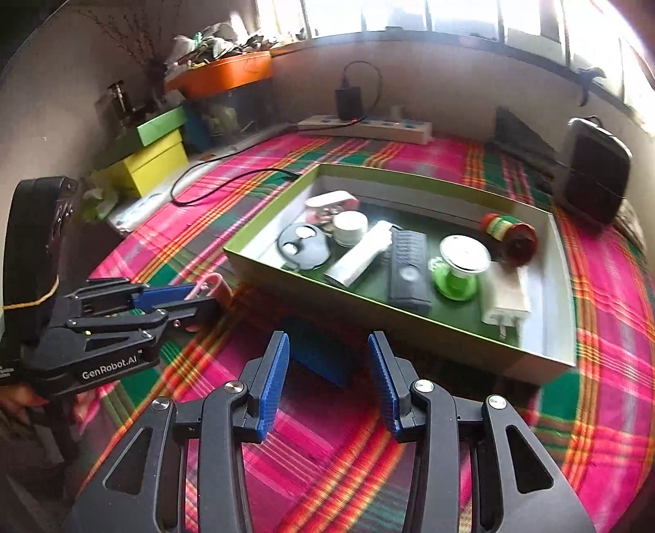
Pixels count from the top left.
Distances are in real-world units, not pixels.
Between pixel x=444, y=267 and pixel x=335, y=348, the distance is 10.2 centimeters.
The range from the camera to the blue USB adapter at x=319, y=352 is 13.8 centimeters.
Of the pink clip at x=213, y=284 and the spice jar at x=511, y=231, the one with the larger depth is the pink clip.
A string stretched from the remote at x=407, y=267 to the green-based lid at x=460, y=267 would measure 3.4 centimeters.
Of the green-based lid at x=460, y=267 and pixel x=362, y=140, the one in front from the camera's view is the green-based lid at x=460, y=267.
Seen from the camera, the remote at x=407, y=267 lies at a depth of 15.3 centimeters.
